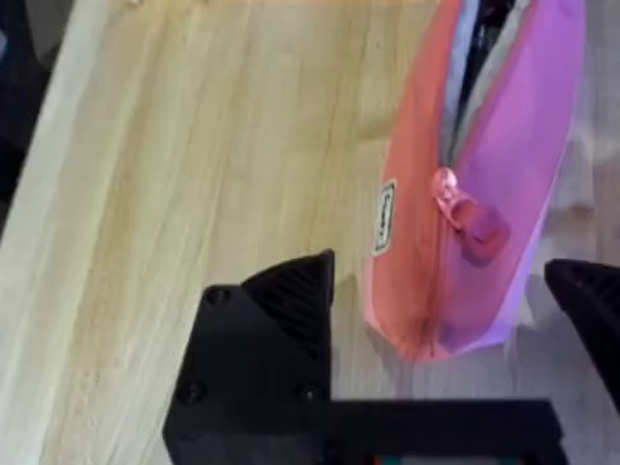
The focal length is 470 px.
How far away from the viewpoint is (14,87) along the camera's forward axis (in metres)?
1.737

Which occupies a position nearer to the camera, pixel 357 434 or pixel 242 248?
pixel 357 434

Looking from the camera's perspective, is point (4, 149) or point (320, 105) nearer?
point (320, 105)

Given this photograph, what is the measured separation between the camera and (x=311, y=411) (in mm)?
98

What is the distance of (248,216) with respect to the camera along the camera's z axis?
12.25 inches

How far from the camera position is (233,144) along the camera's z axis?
0.333 m

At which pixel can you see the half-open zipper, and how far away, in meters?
(465, 222), 0.176 meters

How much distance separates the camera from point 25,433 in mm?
312

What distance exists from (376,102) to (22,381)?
0.301 m

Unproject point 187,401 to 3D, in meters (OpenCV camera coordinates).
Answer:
(-0.027, 0.038, 0.106)

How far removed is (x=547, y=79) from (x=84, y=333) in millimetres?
311

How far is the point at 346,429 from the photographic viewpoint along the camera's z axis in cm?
9.2

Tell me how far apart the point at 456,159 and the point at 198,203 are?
195 millimetres

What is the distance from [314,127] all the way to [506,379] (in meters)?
0.193

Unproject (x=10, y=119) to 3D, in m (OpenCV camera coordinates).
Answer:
(-1.036, -0.392, 1.698)

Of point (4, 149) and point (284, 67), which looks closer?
point (284, 67)

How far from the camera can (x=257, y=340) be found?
0.121 metres

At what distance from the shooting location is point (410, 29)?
0.316 meters
